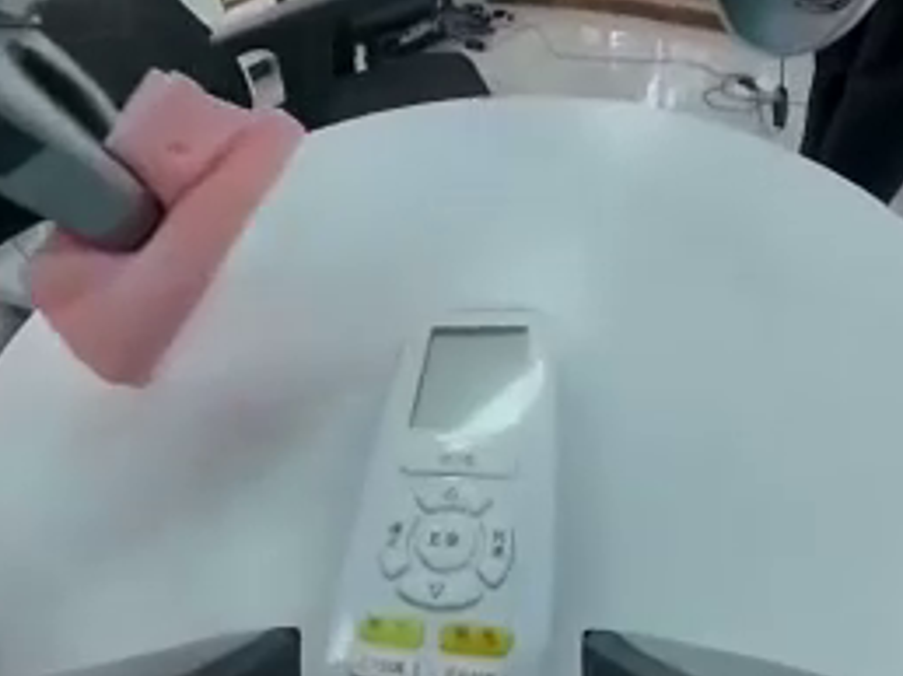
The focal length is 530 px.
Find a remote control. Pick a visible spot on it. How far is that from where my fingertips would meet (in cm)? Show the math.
Where the fingertips would meet: at (413, 619), depth ≈ 10.7 cm
Remote control: at (442, 583), depth ≈ 11.8 cm
Ahead = object depth − fingertip depth = 11.8 − 10.7 = 1.1 cm
Right of the fingertips ≈ 0.6 cm
Down from the fingertips ≈ -0.4 cm
Total distance = √(ahead² + right² + down²) = √(1.1² + 0.6² + (-0.4)²) = 1.3 cm
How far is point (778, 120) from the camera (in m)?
1.549
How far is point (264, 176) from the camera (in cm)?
17.2
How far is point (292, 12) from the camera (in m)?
0.479
